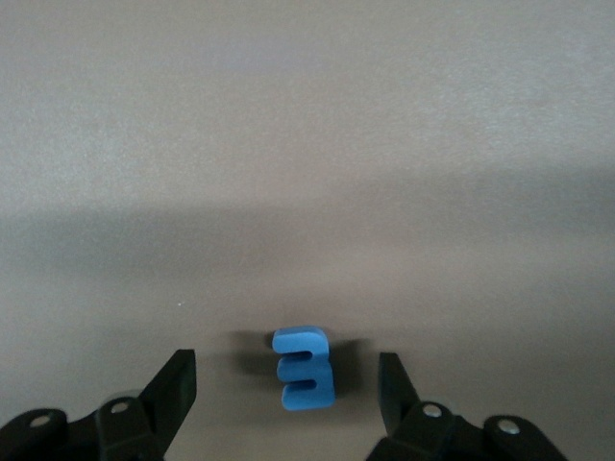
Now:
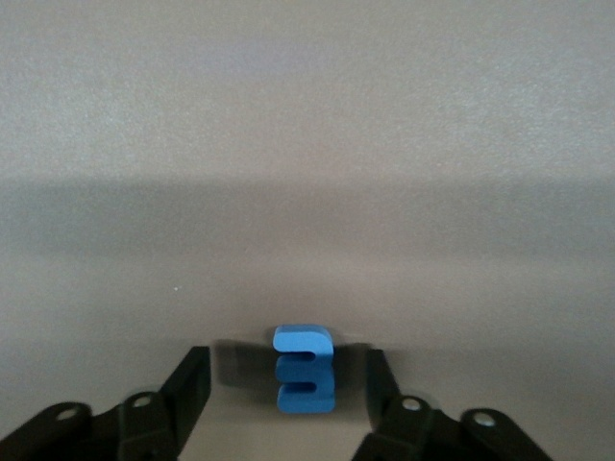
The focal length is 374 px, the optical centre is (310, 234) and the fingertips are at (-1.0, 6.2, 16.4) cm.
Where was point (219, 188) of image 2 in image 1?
[210, 209]
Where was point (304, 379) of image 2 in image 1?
[304, 377]
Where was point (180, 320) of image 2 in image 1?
[185, 332]
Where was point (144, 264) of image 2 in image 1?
[149, 284]
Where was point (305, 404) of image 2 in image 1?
[307, 401]
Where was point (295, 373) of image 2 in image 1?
[296, 372]
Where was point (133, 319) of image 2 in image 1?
[143, 336]
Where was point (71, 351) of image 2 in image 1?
[89, 371]
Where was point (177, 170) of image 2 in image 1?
[170, 196]
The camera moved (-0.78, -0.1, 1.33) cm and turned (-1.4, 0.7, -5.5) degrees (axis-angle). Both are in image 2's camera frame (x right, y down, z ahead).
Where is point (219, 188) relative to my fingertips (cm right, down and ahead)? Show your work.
Same point in image 1: (210, 209)
Lens distortion: small
Without the rotation = (210, 209) rotated by (1.4, -0.7, 5.5) degrees = (208, 190)
Parallax in x = 208 - 219 = -11 px
Pixels from centre = 208 - 310 = -102 px
Depth = (focal length × move right - pixels from centre × move ahead) / parallax = (374 × (-0.78) - (-102) × 1.33) / (-11) = (-291.72 - (-135.66)) / (-11) = -156.06 / (-11) = 14.2 cm
Right of the camera = (x - centre x) × depth / focal length = (219 - 310) × 14.2 / 374 = -3.5 cm
Down from the camera = (y - centre y) × depth / focal length = (188 - 234) × 14.2 / 374 = -1.7 cm
From the fingertips = (right, down, depth) - fingertips = (-3.5, -1.7, 14.2) - (-1.0, 6.2, 16.4) = (-2.5, -7.9, -2.2) cm
Between the fingers? no
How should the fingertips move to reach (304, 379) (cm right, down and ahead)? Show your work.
Same point in image 1: (304, 377)
Lens distortion: small
Without the rotation = (304, 377) rotated by (1.4, -0.7, 5.5) degrees = (286, 365)
Parallax in x = 286 - 304 = -18 px
Pixels from centre = 286 - 310 = -24 px
Depth = (focal length × move right - pixels from centre × move ahead) / parallax = (374 × (-0.78) - (-24) × 1.33) / (-18) = (-291.72 - (-31.92)) / (-18) = -259.8 / (-18) = 14.4 cm
Right of the camera = (x - centre x) × depth / focal length = (304 - 310) × 14.4 / 374 = -0.2 cm
Down from the camera = (y - centre y) × depth / focal length = (379 - 234) × 14.4 / 374 = 5.6 cm
From the fingertips = (right, down, depth) - fingertips = (-0.2, 5.6, 14.4) - (-1.0, 6.2, 16.4) = (0.8, -0.6, -2.0) cm
Between the fingers? yes
